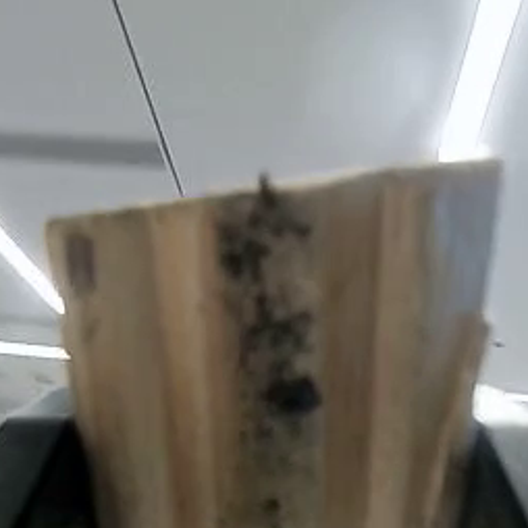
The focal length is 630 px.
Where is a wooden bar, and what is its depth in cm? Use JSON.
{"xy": [273, 344], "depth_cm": 6.5}
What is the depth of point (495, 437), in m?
0.07
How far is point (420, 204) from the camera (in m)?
0.06
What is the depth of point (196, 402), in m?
0.07
